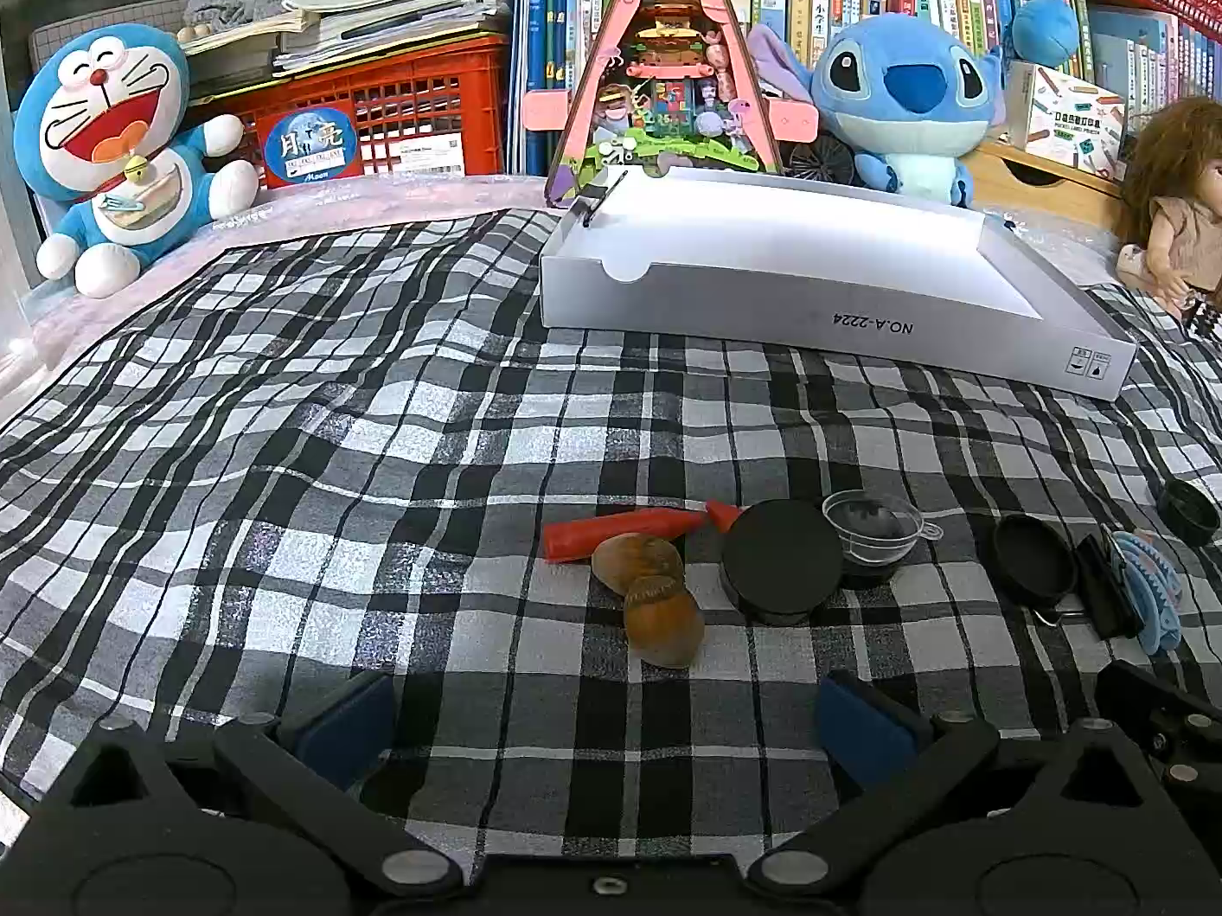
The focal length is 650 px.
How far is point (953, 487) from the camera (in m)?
0.206
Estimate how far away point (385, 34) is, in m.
0.402
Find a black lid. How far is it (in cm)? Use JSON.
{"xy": [1032, 556], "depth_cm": 17.9}
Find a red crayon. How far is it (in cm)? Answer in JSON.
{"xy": [612, 525], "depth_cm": 18.3}
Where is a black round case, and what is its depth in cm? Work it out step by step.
Pixel: (781, 561)
Opposite edges: (749, 508), (813, 611)
Span in the image = √((813 - 749)² + (611 - 508)²) = 121 px
True span ≈ 3.3 cm
Distance from the camera = focal length · true span / span in the image = 650 · 3.3 / 121 = 17.7 cm
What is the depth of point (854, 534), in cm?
17.5
